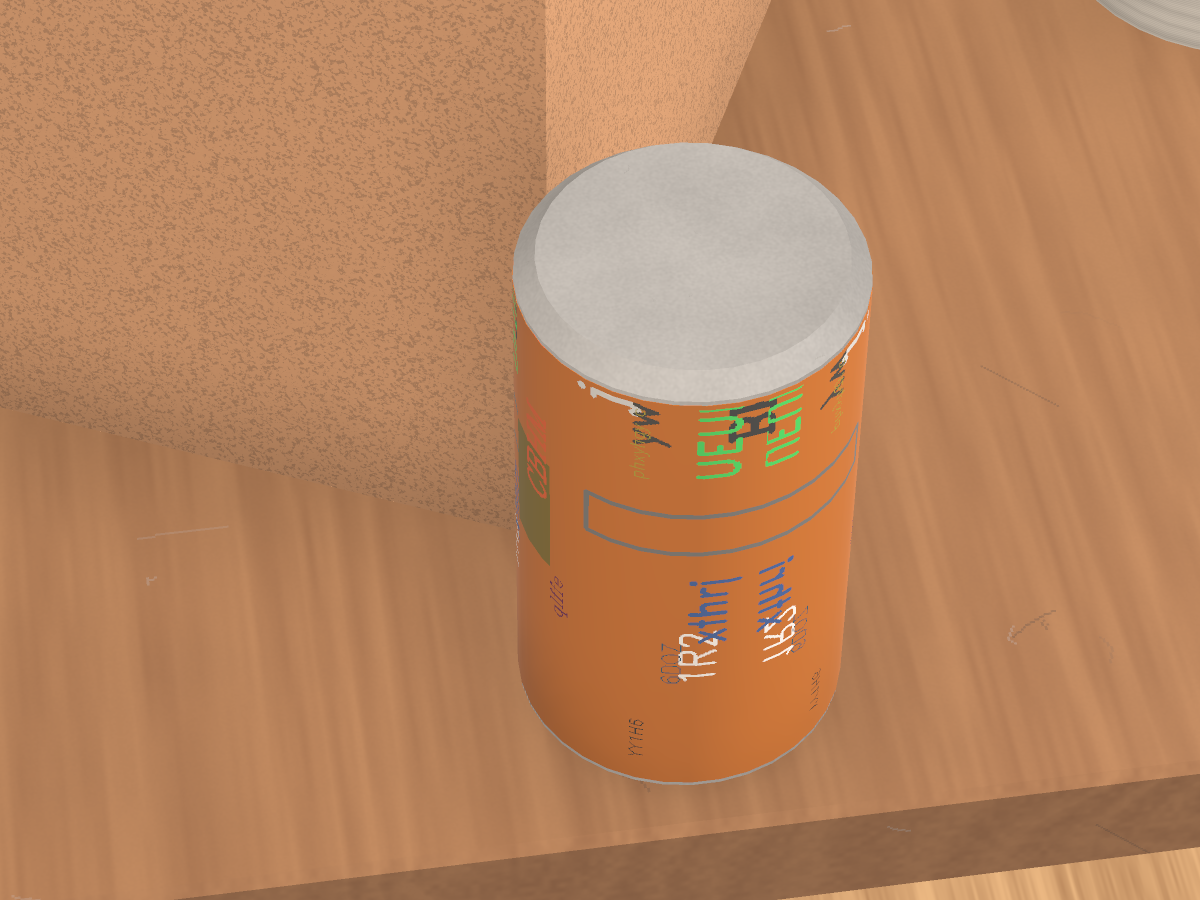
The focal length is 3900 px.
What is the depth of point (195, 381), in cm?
82.2
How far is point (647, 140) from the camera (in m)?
0.83
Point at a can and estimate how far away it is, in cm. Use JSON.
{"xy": [686, 457], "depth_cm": 70.4}
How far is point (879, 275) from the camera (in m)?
0.88
